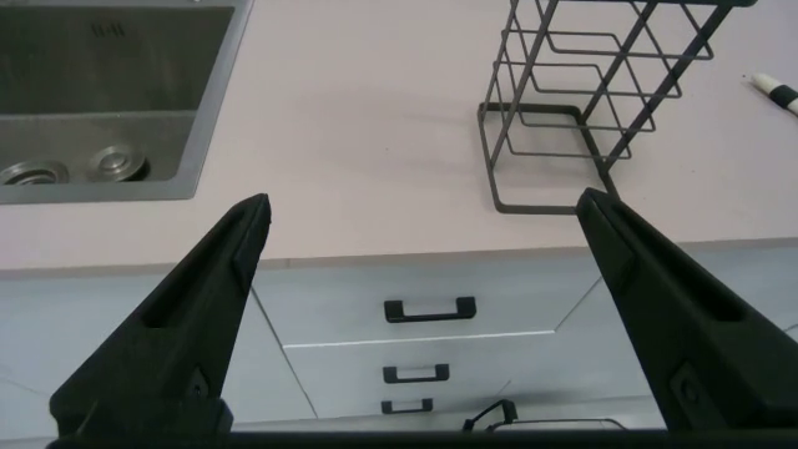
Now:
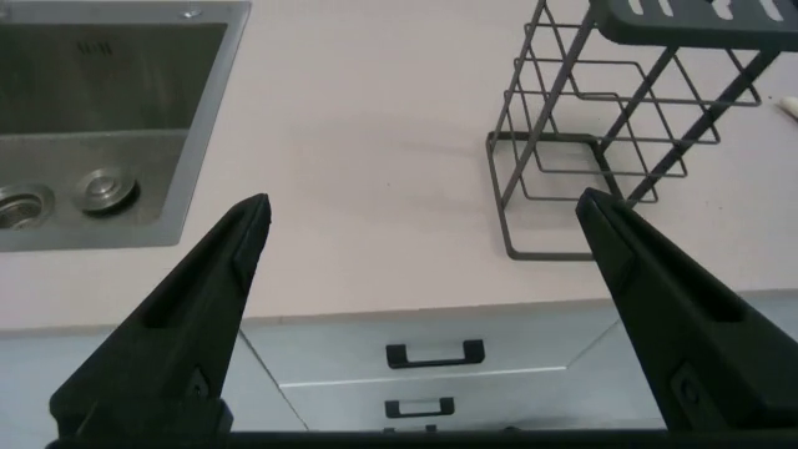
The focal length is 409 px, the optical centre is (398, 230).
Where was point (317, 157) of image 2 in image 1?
[320, 124]
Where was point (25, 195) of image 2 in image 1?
[39, 170]
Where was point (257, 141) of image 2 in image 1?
[264, 110]
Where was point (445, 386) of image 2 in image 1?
[441, 350]
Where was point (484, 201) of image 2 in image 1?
[475, 163]
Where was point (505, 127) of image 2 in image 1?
[494, 98]
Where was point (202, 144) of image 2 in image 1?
[213, 112]
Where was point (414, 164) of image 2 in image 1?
[410, 130]
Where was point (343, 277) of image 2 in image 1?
[345, 227]
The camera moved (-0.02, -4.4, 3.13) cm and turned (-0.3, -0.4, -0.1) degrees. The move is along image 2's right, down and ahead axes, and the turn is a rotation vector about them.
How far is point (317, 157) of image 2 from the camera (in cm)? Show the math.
In image 1: (320, 124)
Lens distortion: small
Without the rotation = (320, 124) rotated by (0.3, 0.4, 0.1) degrees = (323, 122)
Shift in y = 122 - 157 = -35 px
Pixels from centre = 122 - 230 = -108 px
Depth = (focal length · move down - pixels from centre · move ahead) / shift = (409 · (-4.4) - (-108) · 3.13) / (-35) = (-1799.6 - (-338.04)) / (-35) = -1461.56 / (-35) = 41.8 cm
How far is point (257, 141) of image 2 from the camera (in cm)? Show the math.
In image 1: (264, 110)
Lens distortion: small
Without the rotation = (264, 110) rotated by (0.3, 0.4, 0.1) degrees = (267, 108)
Shift in y = 108 - 141 = -33 px
Pixels from centre = 108 - 230 = -122 px
Depth = (focal length · move down - pixels from centre · move ahead) / shift = (409 · (-4.4) - (-122) · 3.13) / (-33) = (-1799.6 - (-381.86)) / (-33) = -1417.74 / (-33) = 43.0 cm
